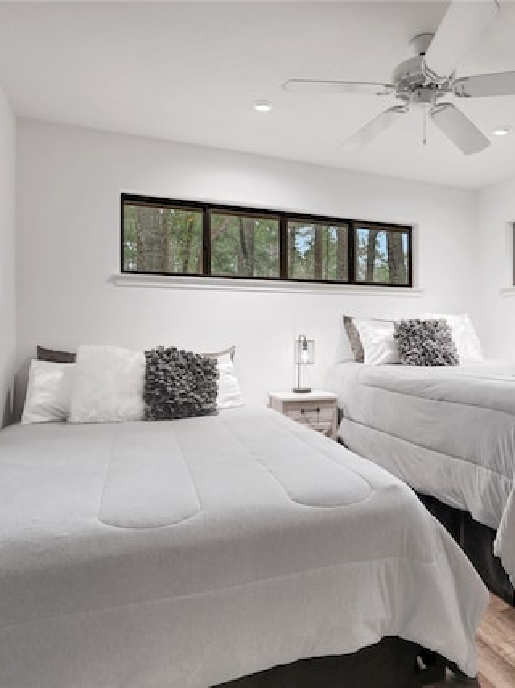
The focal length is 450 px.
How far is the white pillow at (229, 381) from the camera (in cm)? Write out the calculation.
Edges: (229, 353), (229, 408)
True size ≈ 33.2 cm
Size in pixels = 408 - 353 = 55 px
Depth = focal length · true size / size in pixels = 450 · 33.2 / 55 = 271.6 cm
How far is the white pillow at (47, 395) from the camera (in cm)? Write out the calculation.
Edges: (48, 361), (41, 422)
True size ≈ 32.9 cm
Size in pixels = √((48 - 41)² + (422 - 361)²) = 61 px
Depth = focal length · true size / size in pixels = 450 · 32.9 / 61 = 242.7 cm
